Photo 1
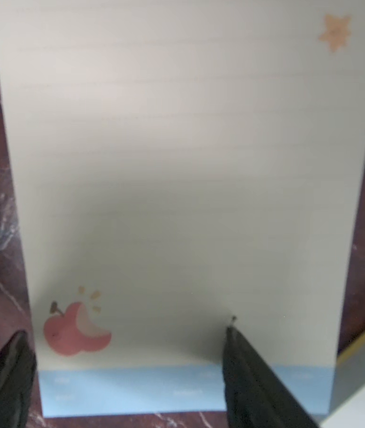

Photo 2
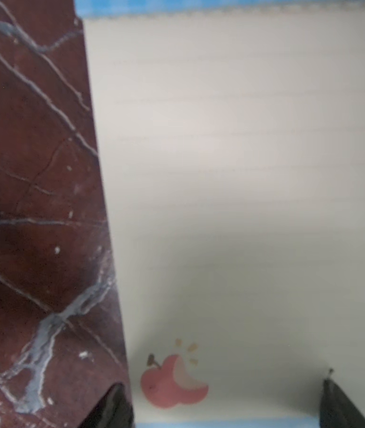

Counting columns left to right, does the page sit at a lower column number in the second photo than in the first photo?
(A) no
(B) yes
(A)

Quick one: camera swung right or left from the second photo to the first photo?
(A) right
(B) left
(A)

